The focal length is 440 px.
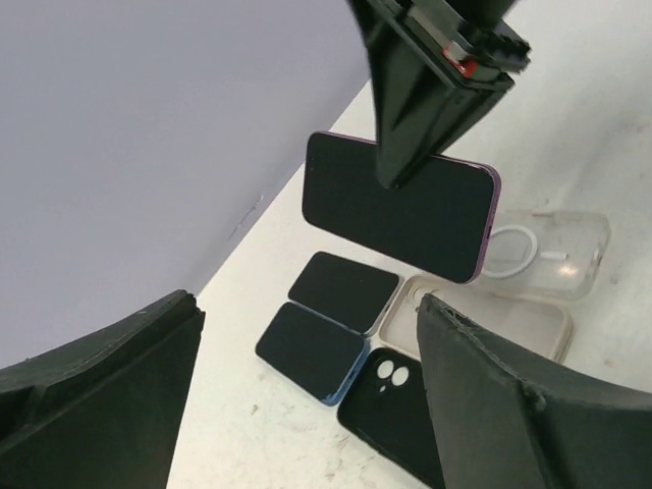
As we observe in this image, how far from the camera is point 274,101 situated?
2.398 ft

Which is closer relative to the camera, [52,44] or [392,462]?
[392,462]

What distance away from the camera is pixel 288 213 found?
0.668 m

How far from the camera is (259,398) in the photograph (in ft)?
1.503

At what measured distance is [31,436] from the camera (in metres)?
0.063

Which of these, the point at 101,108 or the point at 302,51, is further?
the point at 302,51

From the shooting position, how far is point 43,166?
566 millimetres

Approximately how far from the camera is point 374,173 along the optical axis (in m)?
0.291

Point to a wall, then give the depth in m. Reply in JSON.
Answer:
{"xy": [43, 153], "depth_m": 0.563}

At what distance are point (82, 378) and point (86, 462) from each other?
16mm

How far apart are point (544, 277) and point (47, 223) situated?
597 mm

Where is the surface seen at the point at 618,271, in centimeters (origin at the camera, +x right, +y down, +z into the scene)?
(20.6, 1.9, 31.0)

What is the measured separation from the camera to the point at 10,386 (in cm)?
6.7

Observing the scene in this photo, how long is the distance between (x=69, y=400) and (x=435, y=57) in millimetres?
210

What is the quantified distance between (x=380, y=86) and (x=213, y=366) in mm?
416

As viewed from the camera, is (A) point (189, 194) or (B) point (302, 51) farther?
(B) point (302, 51)

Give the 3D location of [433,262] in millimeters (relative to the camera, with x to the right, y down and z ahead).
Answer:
(66, 11, 270)

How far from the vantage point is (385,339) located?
1.308 feet
